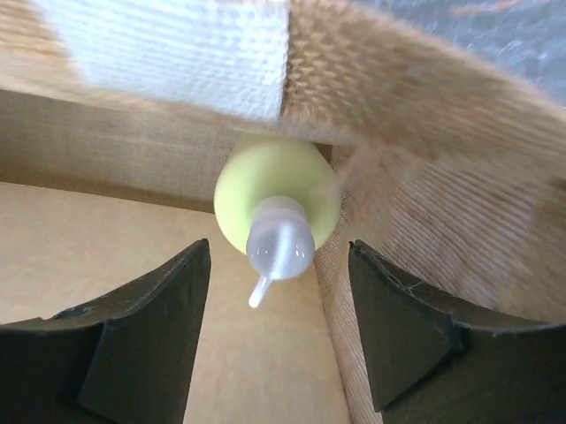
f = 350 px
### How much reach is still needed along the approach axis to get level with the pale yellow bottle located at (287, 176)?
3.5cm

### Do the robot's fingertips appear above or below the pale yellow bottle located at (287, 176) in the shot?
below

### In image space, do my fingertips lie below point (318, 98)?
yes

